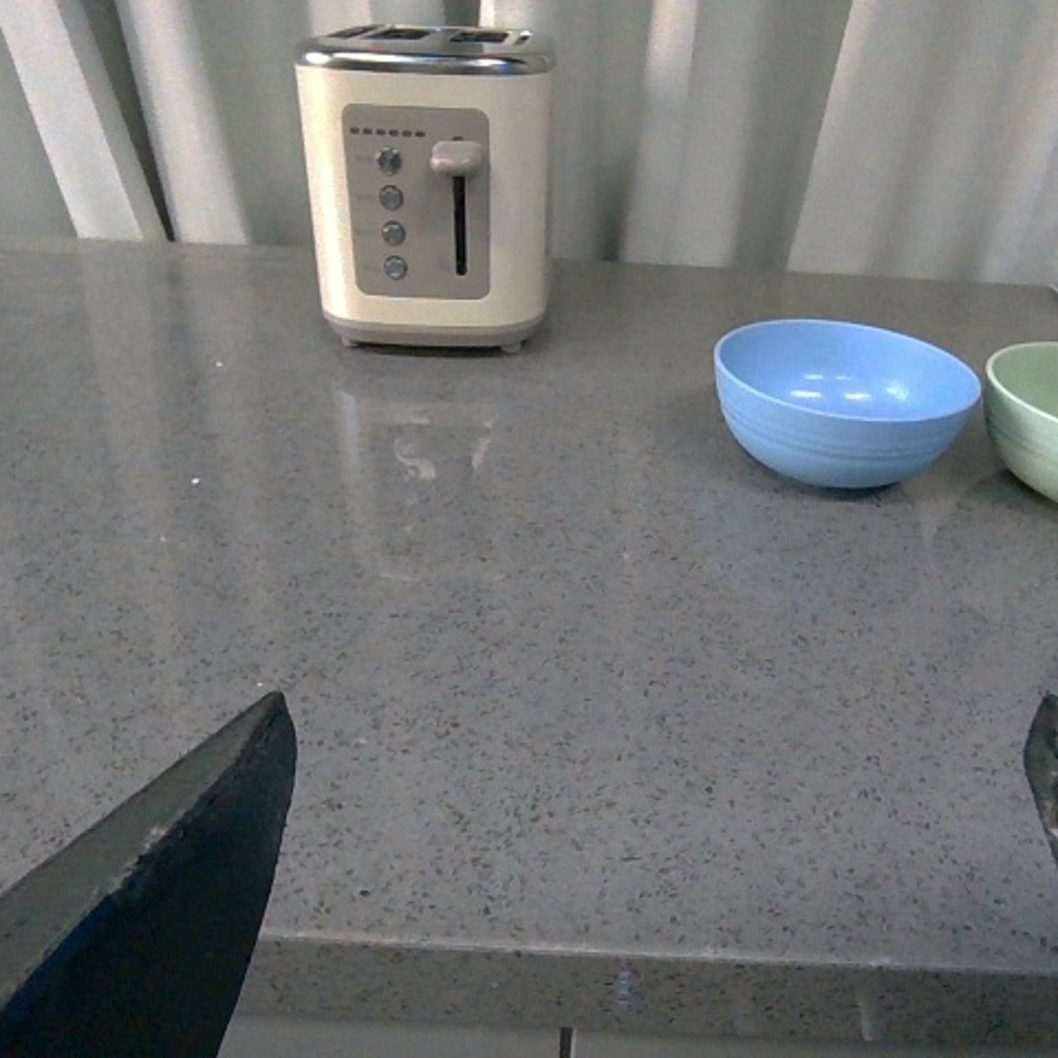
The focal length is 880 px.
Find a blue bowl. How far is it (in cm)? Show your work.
Position in the image: (807, 419)
Edge pixels: (720, 396), (969, 413)
Size in the image = √((969 − 720)² + (413 − 396)²) = 250 px
Actual size ≈ 11.4 cm
Distance = focal length × actual size / size in the image = 880 × 11.4 / 250 = 40.1 cm
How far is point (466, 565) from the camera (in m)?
0.385
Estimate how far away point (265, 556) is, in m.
0.385
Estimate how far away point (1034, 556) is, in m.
0.405
